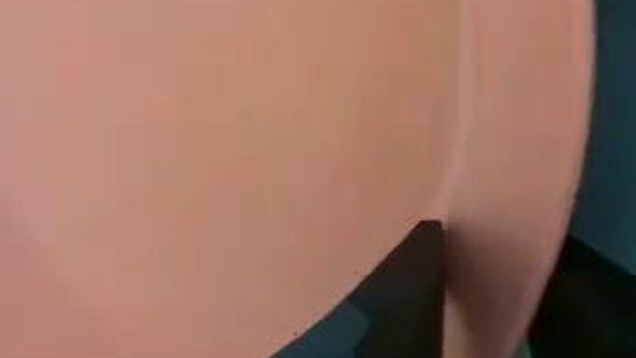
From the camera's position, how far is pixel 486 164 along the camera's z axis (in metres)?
0.100

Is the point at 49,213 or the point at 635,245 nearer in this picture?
the point at 635,245

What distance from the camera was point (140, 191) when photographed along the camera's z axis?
0.495ft

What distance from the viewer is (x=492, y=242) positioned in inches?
3.74

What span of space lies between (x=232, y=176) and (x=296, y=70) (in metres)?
0.028

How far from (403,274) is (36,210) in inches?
4.53

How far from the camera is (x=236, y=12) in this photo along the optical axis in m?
0.131

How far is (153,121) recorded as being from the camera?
0.146 meters

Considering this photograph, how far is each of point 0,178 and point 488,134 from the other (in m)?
0.126

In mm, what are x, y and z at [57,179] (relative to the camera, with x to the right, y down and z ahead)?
(-62, 0, 161)

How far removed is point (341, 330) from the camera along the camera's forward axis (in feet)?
0.221

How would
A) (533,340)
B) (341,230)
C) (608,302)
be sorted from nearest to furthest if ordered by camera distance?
(608,302)
(533,340)
(341,230)

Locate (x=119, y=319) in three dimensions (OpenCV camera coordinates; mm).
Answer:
(-46, 33, 156)

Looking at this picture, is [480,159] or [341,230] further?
[341,230]

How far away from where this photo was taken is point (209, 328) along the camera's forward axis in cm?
14.5

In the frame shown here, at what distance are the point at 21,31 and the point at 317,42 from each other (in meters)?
0.079

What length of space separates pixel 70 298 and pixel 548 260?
0.398 feet

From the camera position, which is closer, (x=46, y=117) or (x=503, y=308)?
(x=503, y=308)

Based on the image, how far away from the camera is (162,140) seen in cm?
14.6

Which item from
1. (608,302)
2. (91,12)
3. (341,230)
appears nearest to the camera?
(608,302)

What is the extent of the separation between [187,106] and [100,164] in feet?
0.095

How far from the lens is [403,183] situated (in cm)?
11.7

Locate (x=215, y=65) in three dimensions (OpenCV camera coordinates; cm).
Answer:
(-2.2, -2.5, 13.6)
